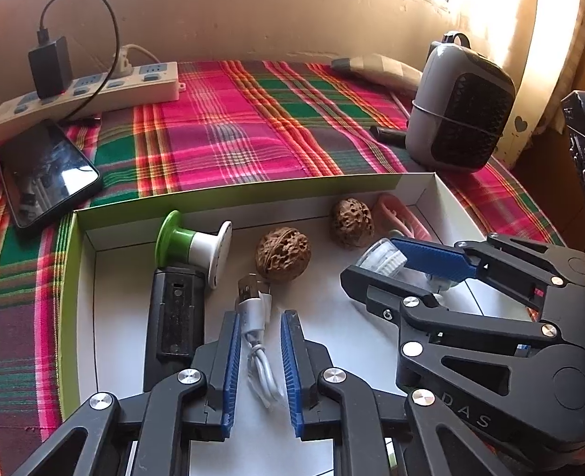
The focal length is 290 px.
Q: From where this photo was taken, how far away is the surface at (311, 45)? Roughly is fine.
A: 0.44 m
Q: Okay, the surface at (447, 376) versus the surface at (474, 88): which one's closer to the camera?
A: the surface at (447, 376)
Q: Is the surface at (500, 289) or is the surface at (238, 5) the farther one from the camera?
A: the surface at (238, 5)
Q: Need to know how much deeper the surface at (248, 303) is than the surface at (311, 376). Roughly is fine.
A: 0.05 m
